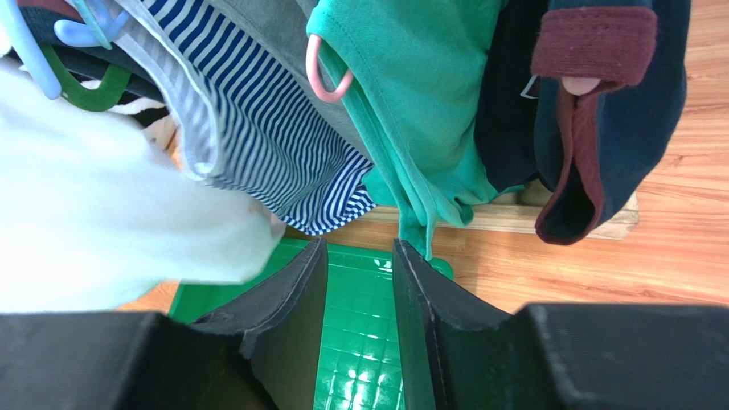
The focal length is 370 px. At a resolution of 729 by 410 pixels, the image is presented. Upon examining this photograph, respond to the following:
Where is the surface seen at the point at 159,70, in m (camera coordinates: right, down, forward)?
(-0.128, -0.085, 0.233)

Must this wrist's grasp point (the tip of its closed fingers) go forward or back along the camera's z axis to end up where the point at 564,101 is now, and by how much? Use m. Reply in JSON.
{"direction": "forward", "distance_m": 0.030}

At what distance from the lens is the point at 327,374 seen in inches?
18.14

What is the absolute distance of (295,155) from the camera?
1.237 feet

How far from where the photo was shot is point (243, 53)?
0.882ft

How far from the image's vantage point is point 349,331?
474 mm

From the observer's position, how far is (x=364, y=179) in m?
0.444

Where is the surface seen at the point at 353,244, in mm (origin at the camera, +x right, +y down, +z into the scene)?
(-8, 58, 528)

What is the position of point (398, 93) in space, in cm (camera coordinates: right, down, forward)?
(2.2, -6.2, 20.6)

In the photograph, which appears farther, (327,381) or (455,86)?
(327,381)

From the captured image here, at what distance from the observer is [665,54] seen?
0.775ft

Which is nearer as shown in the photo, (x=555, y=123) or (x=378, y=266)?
(x=555, y=123)

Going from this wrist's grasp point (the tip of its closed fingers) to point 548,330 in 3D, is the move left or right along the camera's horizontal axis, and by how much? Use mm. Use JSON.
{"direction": "right", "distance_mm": 17}

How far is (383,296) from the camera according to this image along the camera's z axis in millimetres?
479

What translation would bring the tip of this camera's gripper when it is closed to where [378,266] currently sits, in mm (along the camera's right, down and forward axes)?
(25, 64, 326)

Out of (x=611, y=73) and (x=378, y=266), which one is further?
(x=378, y=266)

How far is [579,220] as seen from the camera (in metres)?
0.288

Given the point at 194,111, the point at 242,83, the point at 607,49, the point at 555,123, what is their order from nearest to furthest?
the point at 607,49
the point at 555,123
the point at 194,111
the point at 242,83

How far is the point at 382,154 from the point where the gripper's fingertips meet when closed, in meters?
0.105

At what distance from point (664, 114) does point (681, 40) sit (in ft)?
0.171

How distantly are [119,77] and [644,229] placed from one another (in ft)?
1.738

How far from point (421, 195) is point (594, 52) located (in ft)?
0.631

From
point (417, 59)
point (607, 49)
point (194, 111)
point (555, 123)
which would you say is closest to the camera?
point (607, 49)

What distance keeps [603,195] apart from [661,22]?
4.60 inches

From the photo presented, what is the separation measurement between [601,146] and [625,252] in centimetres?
22.5

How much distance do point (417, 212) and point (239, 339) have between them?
11.51 inches

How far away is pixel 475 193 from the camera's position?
1.381 ft
